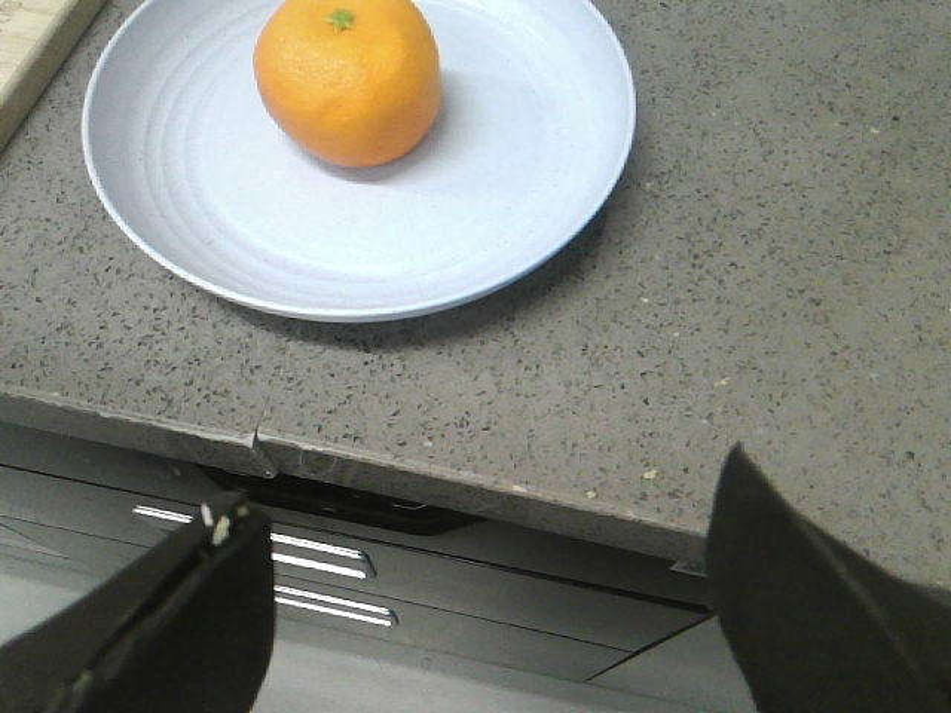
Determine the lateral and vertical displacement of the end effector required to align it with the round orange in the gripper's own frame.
left 0.051m / up 0.069m
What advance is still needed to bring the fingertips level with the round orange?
0.195m
